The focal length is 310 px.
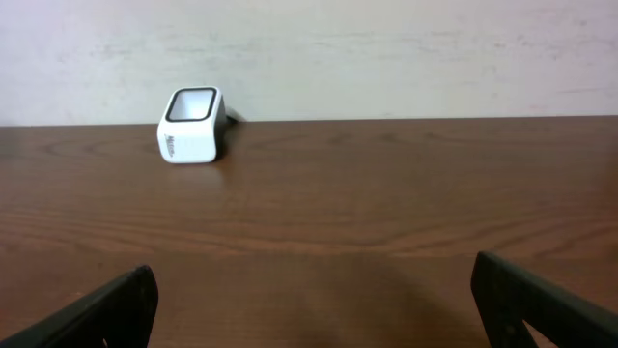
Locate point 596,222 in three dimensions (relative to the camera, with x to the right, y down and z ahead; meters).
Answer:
(0.318, 0.055, 0.340)

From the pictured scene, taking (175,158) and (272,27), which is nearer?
(175,158)

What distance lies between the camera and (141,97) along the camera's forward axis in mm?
615

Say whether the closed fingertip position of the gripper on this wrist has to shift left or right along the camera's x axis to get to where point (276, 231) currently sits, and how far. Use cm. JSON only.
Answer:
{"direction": "left", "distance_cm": 3.3}

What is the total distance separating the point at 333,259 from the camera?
315mm

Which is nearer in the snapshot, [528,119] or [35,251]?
[35,251]

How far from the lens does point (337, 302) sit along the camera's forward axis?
0.274 metres

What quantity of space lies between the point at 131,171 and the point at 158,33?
0.829ft

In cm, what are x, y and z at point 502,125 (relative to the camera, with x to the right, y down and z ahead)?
(35.3, -8.5, 55.9)

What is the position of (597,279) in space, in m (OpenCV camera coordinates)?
(0.261, 0.096, 0.279)

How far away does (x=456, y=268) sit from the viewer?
0.979 ft

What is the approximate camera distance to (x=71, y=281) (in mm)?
306

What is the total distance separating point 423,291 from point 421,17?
436 millimetres

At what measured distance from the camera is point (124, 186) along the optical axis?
0.451 metres

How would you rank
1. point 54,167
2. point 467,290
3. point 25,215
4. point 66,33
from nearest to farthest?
point 467,290, point 25,215, point 54,167, point 66,33

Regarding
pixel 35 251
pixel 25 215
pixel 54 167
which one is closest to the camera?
pixel 35 251

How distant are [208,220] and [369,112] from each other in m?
0.371

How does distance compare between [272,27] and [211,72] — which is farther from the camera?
[211,72]

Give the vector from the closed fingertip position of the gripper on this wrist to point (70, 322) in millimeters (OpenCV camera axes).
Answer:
(-48, -4, -31)

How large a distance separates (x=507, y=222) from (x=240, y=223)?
30.3 cm

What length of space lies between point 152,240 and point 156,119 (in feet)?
1.197

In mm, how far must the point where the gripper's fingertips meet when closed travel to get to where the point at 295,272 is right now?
219

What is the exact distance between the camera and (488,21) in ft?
1.664

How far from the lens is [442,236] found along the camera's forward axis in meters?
0.335

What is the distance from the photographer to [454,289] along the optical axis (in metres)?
0.279

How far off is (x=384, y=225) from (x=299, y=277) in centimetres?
11.6

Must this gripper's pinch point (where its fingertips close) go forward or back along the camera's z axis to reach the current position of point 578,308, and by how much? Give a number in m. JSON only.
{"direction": "back", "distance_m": 0.034}
